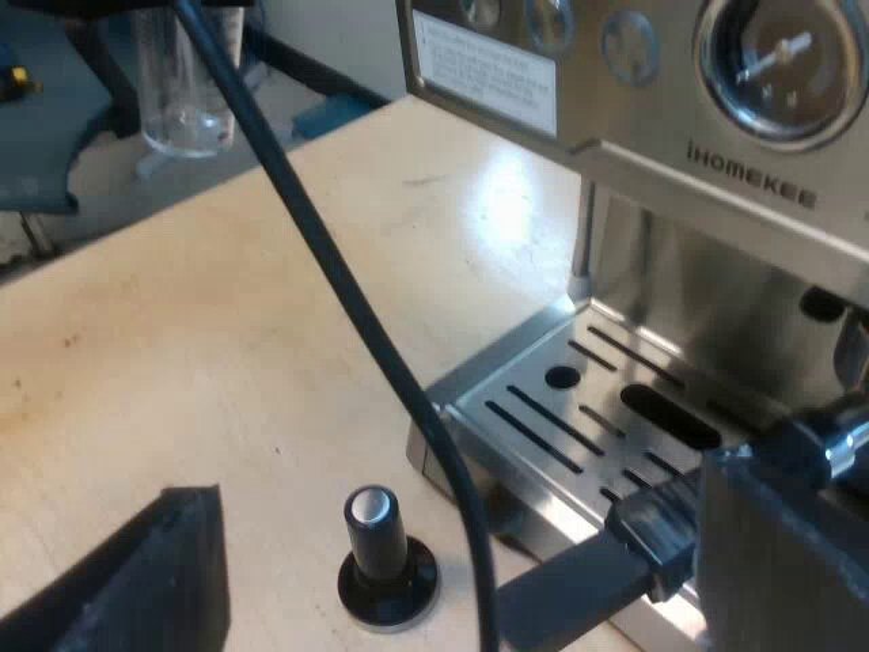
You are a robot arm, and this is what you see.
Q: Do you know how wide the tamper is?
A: 4.4 cm
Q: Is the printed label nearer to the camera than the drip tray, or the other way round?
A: the printed label
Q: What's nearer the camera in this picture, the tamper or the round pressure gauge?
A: the round pressure gauge
